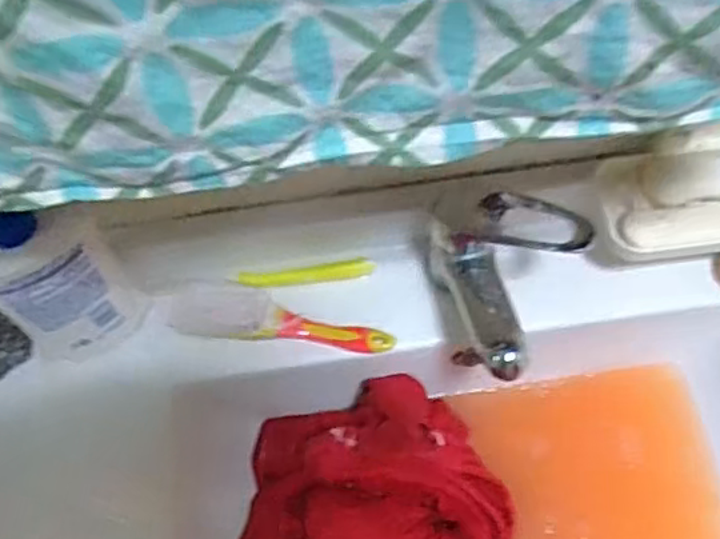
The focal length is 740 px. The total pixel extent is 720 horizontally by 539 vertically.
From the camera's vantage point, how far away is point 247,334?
56.6 cm

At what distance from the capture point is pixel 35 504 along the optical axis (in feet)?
1.786

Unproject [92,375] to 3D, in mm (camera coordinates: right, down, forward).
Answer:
(-213, 84, 589)

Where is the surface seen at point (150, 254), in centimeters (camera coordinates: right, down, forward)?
(-16.7, -1.2, 58.9)

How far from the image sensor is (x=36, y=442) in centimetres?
55.7

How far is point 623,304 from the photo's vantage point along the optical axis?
0.620 meters

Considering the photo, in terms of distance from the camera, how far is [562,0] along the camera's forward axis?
246mm

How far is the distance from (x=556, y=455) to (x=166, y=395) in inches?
12.87

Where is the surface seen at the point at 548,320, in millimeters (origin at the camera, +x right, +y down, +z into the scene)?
(162, 44, 636)

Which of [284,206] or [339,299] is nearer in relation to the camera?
[284,206]

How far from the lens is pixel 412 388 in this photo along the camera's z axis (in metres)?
0.584

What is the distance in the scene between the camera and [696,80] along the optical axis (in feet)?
0.885

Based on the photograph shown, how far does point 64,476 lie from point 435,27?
45.9 centimetres

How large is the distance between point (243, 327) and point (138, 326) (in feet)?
0.335

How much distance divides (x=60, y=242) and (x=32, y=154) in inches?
8.86

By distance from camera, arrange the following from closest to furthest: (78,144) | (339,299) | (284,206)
(78,144) < (284,206) < (339,299)

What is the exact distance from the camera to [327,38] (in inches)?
10.11

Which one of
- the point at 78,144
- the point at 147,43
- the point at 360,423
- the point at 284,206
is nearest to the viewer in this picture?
the point at 147,43

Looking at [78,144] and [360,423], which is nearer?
[78,144]

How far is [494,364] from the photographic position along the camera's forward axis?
1.575 feet

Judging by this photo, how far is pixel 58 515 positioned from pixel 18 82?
407mm

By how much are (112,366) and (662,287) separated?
45.1 centimetres
